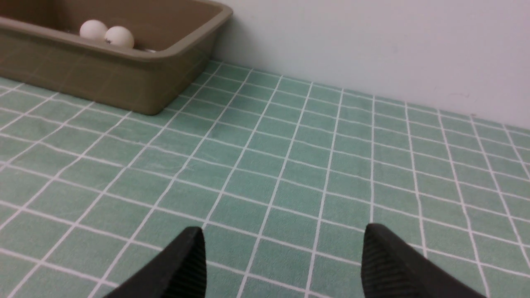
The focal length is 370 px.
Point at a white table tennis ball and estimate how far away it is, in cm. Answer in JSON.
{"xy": [118, 35], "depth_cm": 53.8}
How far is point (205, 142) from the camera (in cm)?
41.9
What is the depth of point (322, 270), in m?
0.300
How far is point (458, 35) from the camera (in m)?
0.508
